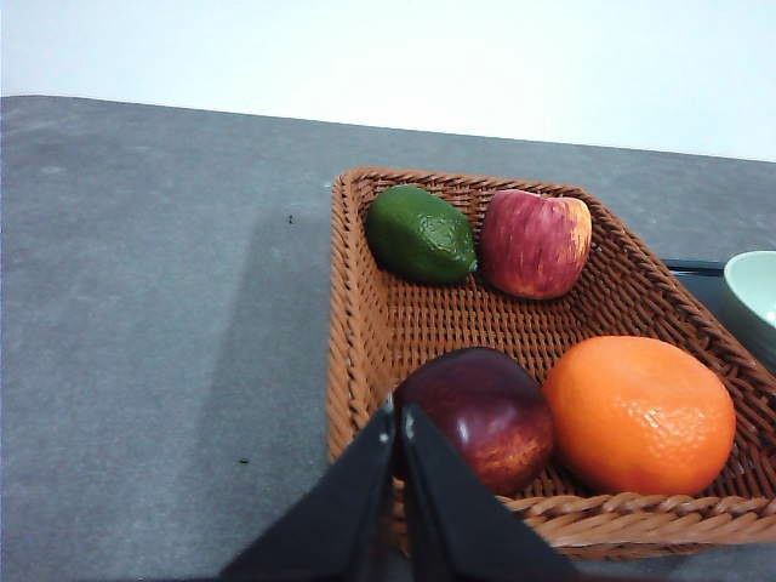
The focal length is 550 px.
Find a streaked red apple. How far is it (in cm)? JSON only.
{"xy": [534, 241], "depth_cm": 33.7}
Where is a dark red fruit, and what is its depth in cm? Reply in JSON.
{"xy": [478, 417], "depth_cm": 19.9}
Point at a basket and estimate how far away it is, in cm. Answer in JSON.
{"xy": [344, 314], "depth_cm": 24.5}
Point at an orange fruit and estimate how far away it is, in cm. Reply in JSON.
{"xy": [639, 415], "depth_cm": 21.3}
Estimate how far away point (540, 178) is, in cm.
62.3
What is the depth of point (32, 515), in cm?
21.7
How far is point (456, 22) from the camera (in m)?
0.65
